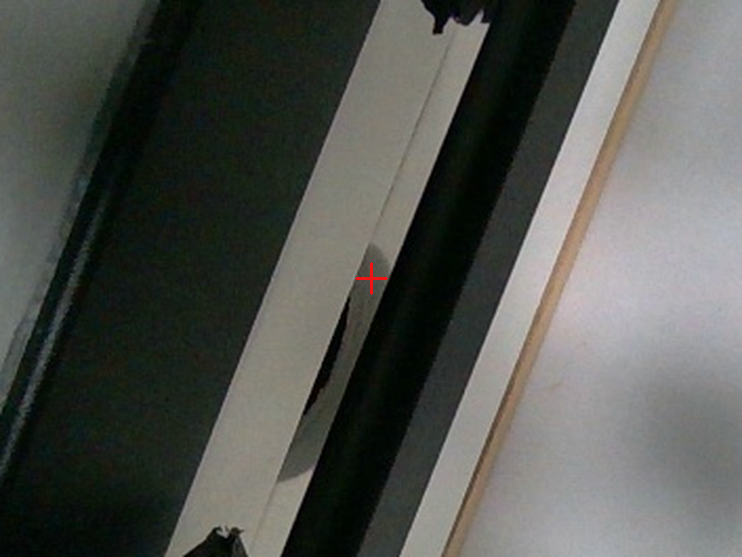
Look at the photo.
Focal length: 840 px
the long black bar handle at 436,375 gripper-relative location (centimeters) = left 1.5, up 2.4, back 0.1
